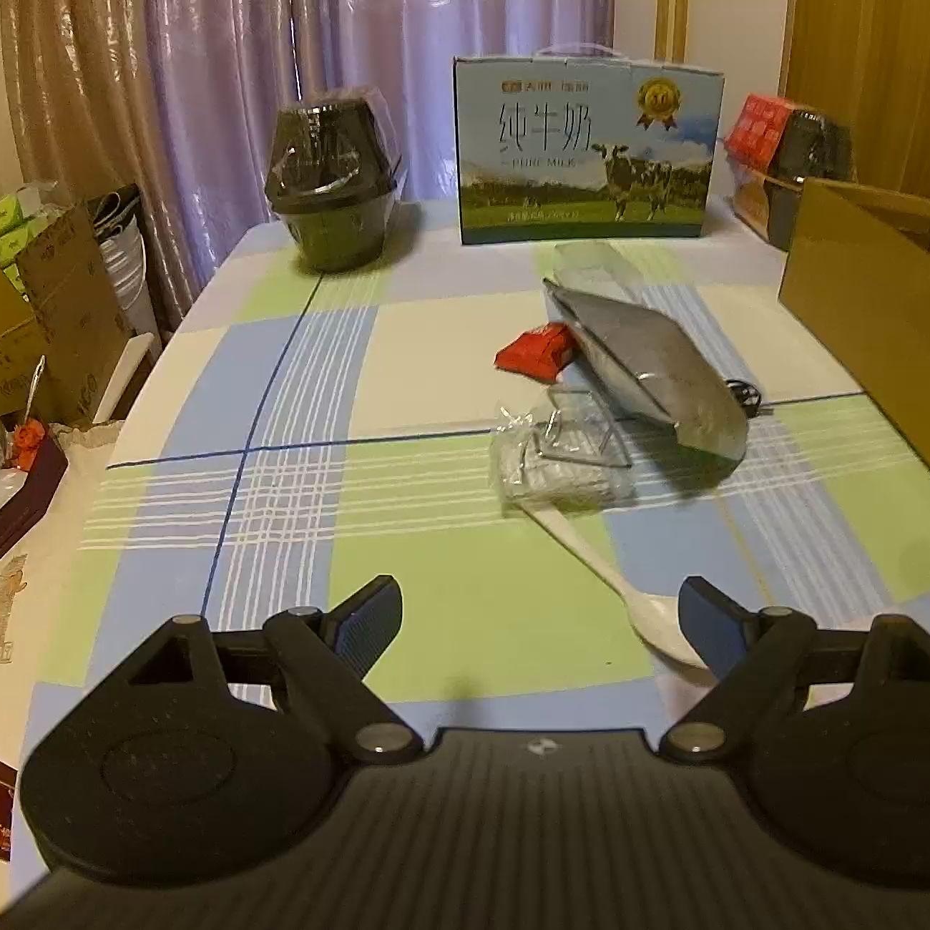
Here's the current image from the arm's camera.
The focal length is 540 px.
Prompt: If the camera turned toward the silver foil pouch and badly overshot, from which edge of the view would the silver foil pouch leave, right or left?
Response: left

Prompt: To get the silver foil pouch more centred, should the arm rotate the camera a bit left?
Response: no

